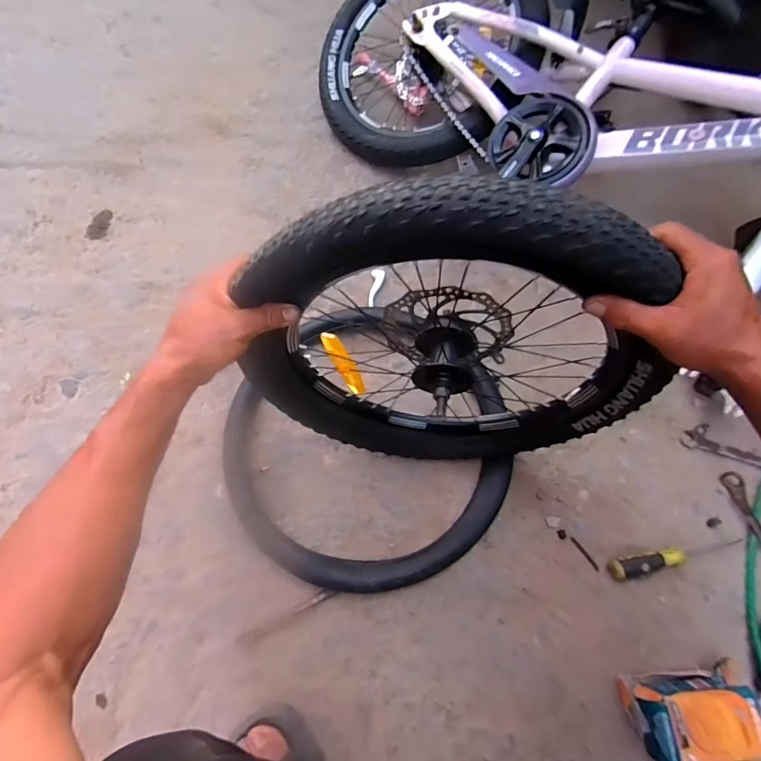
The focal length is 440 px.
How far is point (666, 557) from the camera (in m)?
0.592
